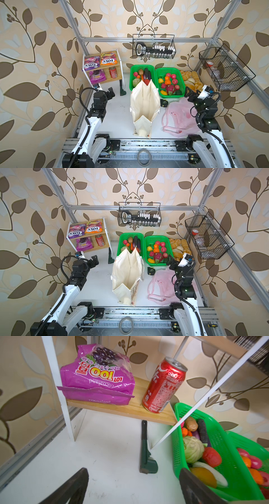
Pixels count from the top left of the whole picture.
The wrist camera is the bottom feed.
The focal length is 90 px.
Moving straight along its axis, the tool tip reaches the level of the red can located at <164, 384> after 0.14 m.
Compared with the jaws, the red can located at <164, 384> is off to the right.
